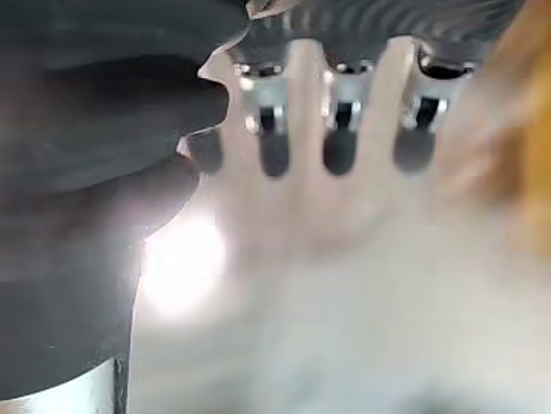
<question>Depth estimate for the surface at (68, 143), please.
[1] 1.5 in
[2] 1.1 in
[3] 2.2 in
[4] 0.7 in</question>
<answer>3</answer>
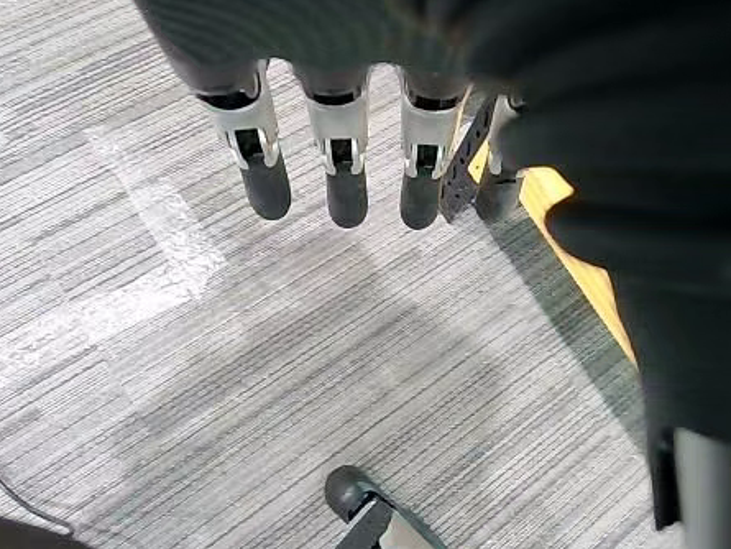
<question>Depth estimate for the surface at (577, 426), please.
[1] 23.0 in
[2] 45.8 in
[3] 11.6 in</question>
<answer>1</answer>
